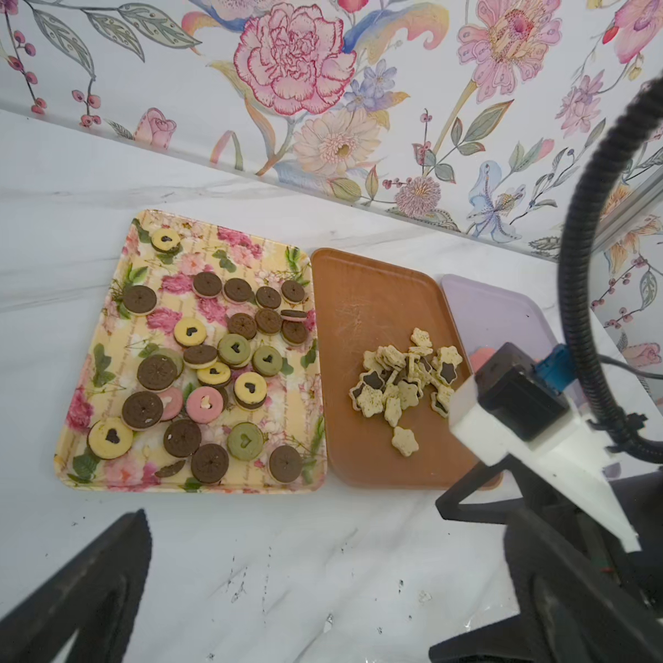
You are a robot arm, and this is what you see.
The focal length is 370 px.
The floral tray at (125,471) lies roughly 257 millimeters from the fingertips.
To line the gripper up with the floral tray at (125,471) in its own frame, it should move 159 millimeters left and 139 millimeters down.
